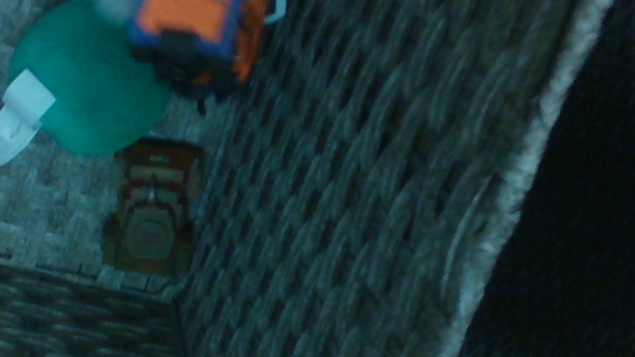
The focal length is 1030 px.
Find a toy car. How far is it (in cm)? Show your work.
Position in the image: (148, 230)
Opposite edges: (144, 273), (161, 141)
Apparent size = √((161 − 144)² + (273 − 141)²) = 133 px
Real size ≈ 7.6 cm
Distance = focal length × real size ÷ apparent size = 1030 × 7.6 ÷ 133 = 58.9 cm
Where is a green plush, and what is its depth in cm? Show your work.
Position in the image: (111, 96)
Opposite edges: (37, 22), (133, 142)
Apparent size = √((133 − 37)² + (142 − 22)²) = 154 px
Real size ≈ 7.9 cm
Distance = focal length × real size ÷ apparent size = 1030 × 7.9 ÷ 154 = 52.8 cm
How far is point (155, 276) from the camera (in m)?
0.60
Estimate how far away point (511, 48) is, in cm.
31.9
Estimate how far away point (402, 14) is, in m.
0.40
